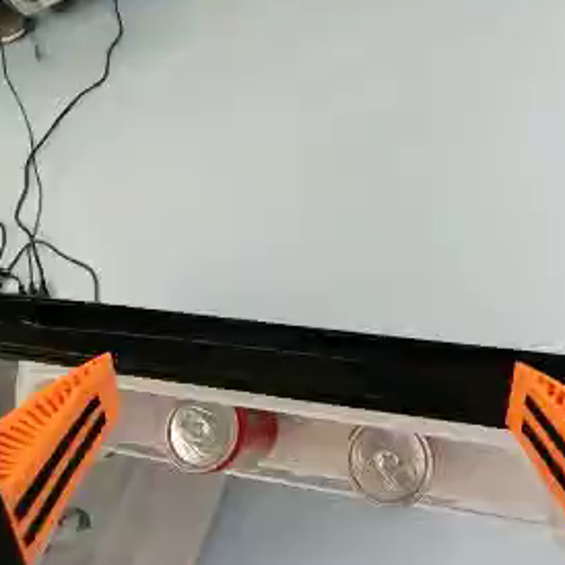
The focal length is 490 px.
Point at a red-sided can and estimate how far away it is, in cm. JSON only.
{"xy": [209, 438], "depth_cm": 32.6}
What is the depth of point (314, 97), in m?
1.29
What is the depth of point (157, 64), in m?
1.42
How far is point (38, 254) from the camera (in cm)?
128.6
